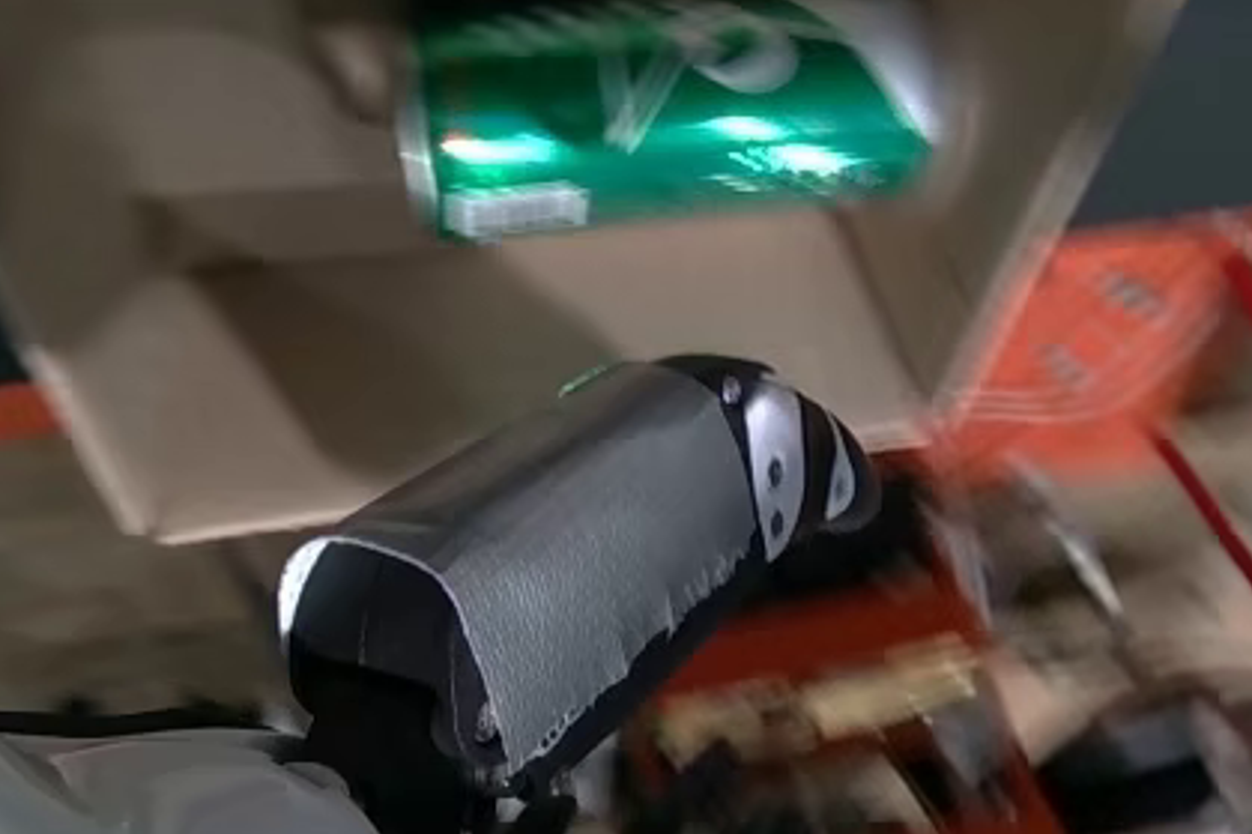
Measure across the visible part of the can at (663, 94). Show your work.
True size: about 4.8 cm
Edges: (652, 2), (678, 210)
Size in the image = sqrt((678 - 652)^2 + (210 - 2)^2) = 210 px
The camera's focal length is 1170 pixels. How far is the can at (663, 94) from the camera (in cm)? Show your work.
Distance = focal length * true size / size in the image = 1170 * 4.8 / 210 = 26.7 cm
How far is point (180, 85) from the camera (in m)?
0.284
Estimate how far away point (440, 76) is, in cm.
25.9
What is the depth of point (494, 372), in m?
0.335
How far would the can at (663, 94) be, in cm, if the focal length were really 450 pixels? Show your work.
Distance = focal length * true size / size in the image = 450 * 4.8 / 210 = 10.3 cm
